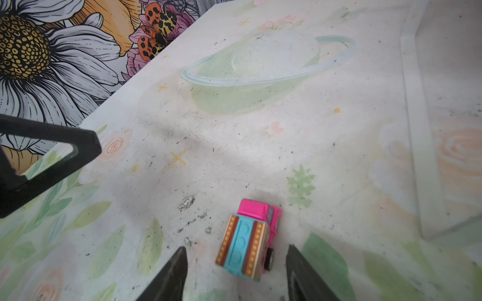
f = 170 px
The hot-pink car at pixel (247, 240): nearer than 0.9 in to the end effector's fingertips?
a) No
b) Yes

b) Yes

